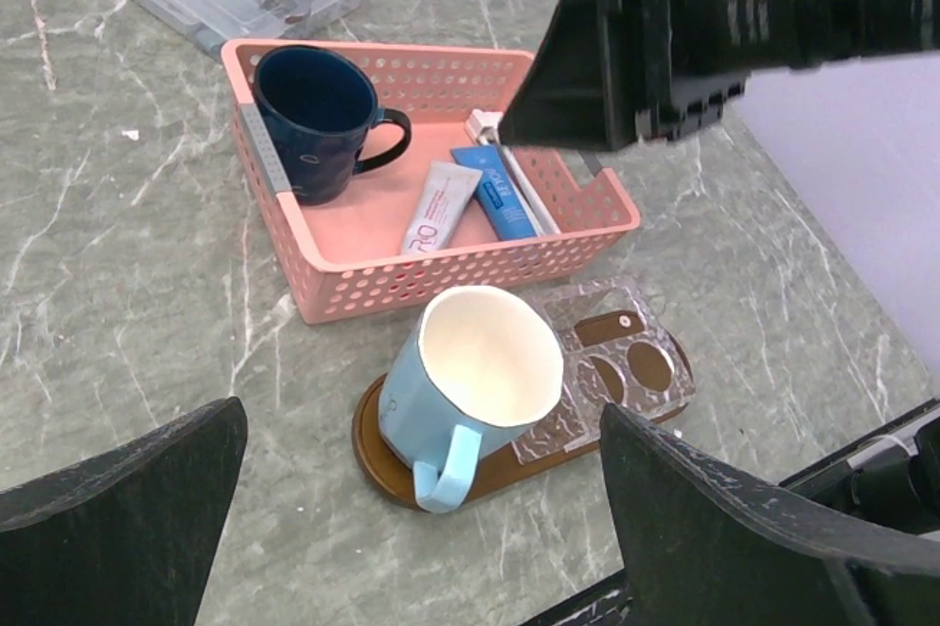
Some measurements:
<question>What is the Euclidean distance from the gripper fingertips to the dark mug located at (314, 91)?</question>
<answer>approximately 0.411 meters</answer>
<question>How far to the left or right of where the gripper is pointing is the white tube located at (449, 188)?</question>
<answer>0.006 meters right</answer>
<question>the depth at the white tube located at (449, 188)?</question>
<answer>approximately 0.543 meters</answer>
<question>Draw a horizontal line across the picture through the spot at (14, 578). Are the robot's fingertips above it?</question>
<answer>yes</answer>
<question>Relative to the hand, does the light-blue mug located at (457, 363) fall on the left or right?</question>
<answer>right</answer>
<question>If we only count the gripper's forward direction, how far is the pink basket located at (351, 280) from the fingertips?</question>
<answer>approximately 0.202 meters</answer>
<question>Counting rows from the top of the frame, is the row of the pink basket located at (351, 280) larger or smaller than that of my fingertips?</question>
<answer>smaller</answer>
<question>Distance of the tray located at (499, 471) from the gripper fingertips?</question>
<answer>approximately 0.283 meters</answer>
